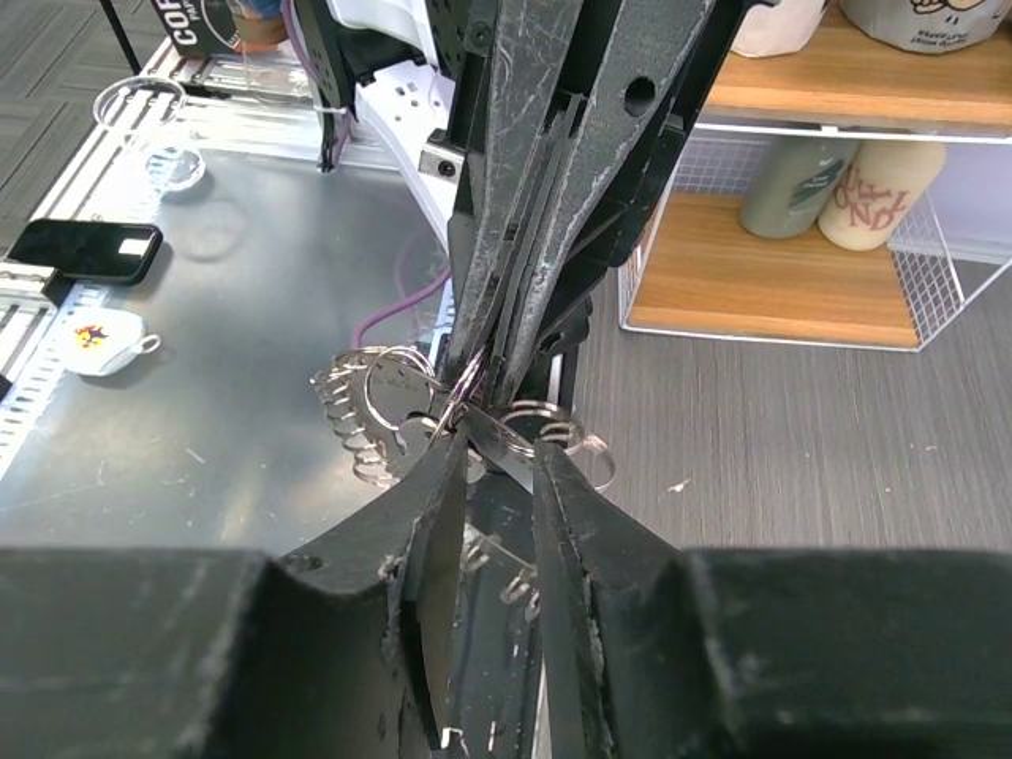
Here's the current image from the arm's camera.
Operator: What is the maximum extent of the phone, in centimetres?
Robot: 14cm
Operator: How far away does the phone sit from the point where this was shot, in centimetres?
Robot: 62cm
